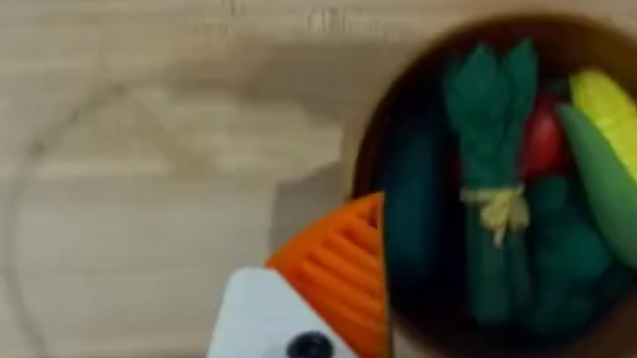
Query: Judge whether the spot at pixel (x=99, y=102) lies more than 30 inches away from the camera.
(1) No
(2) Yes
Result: 1
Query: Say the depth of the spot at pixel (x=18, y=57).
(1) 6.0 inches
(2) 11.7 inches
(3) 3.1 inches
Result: 2
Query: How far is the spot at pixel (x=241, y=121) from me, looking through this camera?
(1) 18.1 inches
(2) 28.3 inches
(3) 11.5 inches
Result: 3
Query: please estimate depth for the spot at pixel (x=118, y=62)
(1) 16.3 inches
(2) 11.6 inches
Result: 2
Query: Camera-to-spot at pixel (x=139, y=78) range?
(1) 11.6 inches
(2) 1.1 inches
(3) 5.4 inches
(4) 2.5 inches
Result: 1
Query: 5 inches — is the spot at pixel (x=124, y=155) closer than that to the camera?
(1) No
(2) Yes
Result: 1
